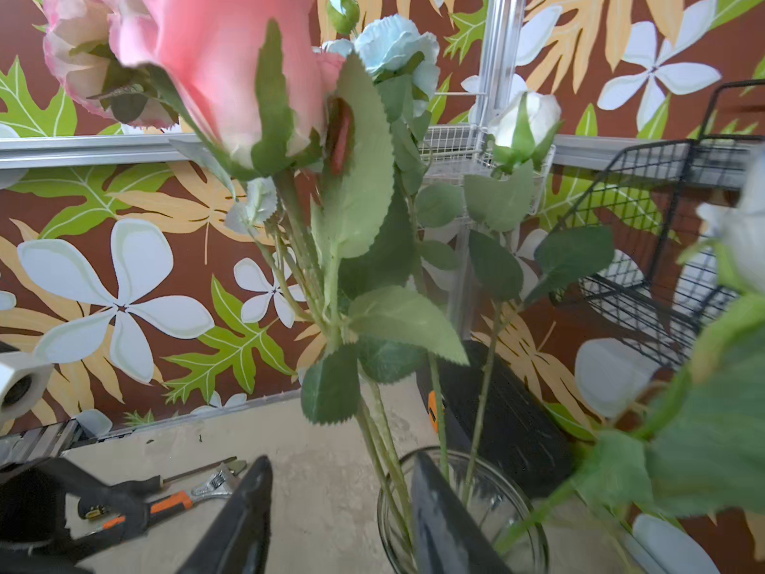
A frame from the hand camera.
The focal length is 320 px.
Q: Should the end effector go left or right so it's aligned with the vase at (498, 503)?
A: right
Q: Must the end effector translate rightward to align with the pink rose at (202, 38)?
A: No.
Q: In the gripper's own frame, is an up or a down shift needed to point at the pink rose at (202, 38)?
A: up
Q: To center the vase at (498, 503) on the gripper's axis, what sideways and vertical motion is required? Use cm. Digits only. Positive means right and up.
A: 10.3, -12.4
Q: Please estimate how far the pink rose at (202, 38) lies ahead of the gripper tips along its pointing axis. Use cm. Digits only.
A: 3.2
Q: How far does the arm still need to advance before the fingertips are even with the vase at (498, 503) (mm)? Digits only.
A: 67
